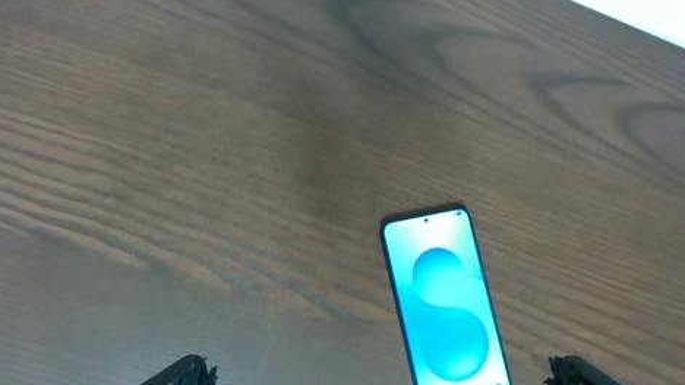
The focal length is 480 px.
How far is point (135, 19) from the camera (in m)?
0.36
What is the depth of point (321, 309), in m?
0.35
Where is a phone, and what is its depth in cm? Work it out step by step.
Location: (458, 369)
Edges: (401, 324), (491, 303)
Size in the image = √((491 - 401)² + (324 - 303)²) = 92 px
Actual size ≈ 7.4 cm
Depth = focal length × actual size / size in the image = 480 × 7.4 / 92 = 38.6 cm
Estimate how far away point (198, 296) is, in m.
0.33
